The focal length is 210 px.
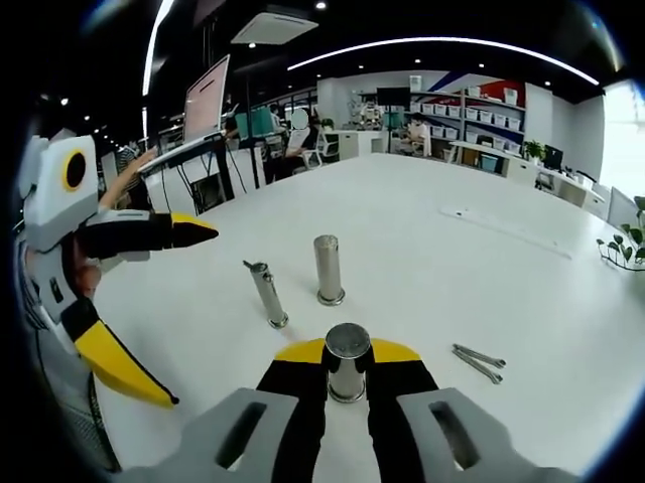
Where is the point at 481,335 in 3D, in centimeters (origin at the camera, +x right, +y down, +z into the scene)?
(12.8, 7.9, 14.2)

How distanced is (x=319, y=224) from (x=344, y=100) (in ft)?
19.860

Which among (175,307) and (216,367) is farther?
(175,307)

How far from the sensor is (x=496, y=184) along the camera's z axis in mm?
554

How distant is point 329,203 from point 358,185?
0.129m

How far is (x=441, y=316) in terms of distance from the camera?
0.169 meters

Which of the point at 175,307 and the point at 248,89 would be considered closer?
the point at 175,307

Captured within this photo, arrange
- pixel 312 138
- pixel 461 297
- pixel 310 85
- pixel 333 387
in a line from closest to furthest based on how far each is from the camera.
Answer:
pixel 333 387 < pixel 461 297 < pixel 312 138 < pixel 310 85

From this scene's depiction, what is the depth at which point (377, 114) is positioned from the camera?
3740 millimetres

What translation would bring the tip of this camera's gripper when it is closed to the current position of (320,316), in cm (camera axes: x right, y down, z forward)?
(-1.6, 0.0, 5.5)

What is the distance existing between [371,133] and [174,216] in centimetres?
363.8

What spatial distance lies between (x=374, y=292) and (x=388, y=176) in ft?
1.484

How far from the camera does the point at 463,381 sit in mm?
112

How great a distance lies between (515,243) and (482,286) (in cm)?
15.6

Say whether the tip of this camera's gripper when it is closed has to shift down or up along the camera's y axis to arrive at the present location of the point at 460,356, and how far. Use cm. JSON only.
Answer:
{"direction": "down", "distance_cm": 2.6}

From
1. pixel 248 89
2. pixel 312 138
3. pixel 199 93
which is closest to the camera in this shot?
pixel 199 93

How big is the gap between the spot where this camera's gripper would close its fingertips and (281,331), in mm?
65

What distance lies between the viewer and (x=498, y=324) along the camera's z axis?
0.147m

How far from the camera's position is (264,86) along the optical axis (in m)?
1.383

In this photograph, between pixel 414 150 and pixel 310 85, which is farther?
pixel 310 85

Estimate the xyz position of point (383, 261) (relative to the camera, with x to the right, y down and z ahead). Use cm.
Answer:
(5.7, 1.7, 24.4)

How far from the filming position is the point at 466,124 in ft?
11.395

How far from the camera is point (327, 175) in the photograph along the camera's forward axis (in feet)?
1.939

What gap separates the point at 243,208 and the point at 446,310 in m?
0.406

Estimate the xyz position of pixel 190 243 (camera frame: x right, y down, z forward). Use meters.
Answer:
(-0.125, -0.003, 0.155)

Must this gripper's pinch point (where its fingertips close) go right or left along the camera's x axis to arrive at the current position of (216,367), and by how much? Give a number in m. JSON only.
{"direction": "left", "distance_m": 0.100}

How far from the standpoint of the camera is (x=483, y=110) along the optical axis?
10.165 feet
